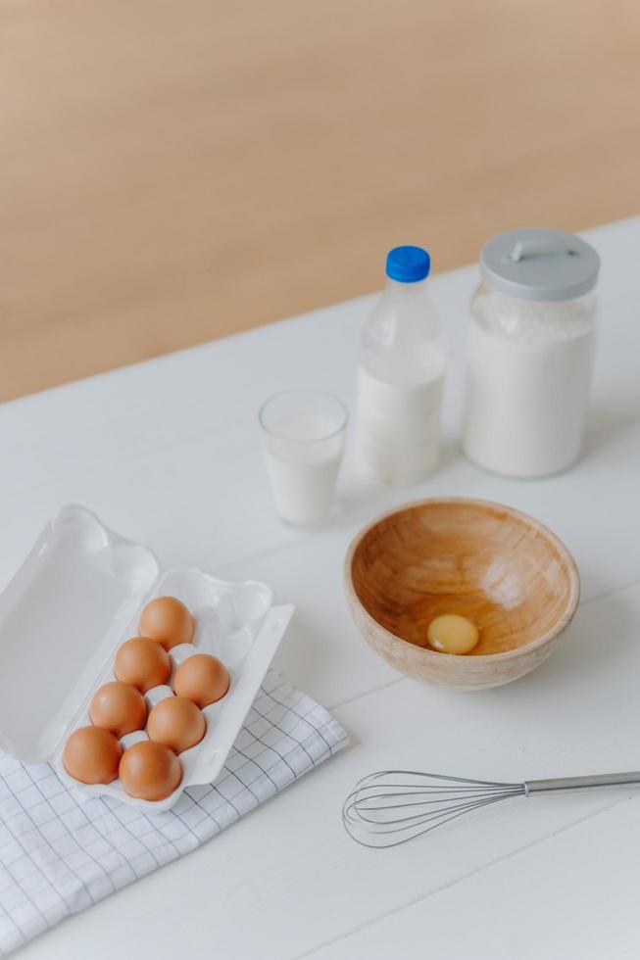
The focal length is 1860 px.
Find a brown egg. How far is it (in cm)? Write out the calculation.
Pixel: (150, 771)
Edge pixels: (120, 761), (180, 780)
Apparent span = sqrt((180 - 120)**2 + (780 - 761)**2) = 63 px
Real span ~ 4.4 cm
Depth = focal length * real span / apparent span = 1860 * 4.4 / 63 = 129.9 cm
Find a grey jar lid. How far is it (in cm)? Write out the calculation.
Pixel: (539, 264)
Edge pixels: (480, 261), (599, 268)
Apparent span = sqrt((599 - 480)**2 + (268 - 261)**2) = 119 px
Real span ~ 9.6 cm
Depth = focal length * real span / apparent span = 1860 * 9.6 / 119 = 150.1 cm
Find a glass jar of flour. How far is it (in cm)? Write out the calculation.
Pixel: (531, 352)
Edge pixels: (517, 475), (543, 230)
Apparent span = sqrt((543 - 517)**2 + (475 - 230)**2) = 246 px
Real span ~ 20.4 cm
Depth = focal length * real span / apparent span = 1860 * 20.4 / 246 = 154.2 cm
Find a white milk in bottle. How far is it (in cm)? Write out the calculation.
Pixel: (401, 375)
Edge pixels: (395, 483), (409, 246)
Apparent span = sqrt((409 - 395)**2 + (483 - 246)**2) = 237 px
Real span ~ 19.9 cm
Depth = focal length * real span / apparent span = 1860 * 19.9 / 237 = 156.2 cm
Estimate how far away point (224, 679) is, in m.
1.361
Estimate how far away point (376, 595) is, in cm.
144.6
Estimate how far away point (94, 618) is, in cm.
142.9
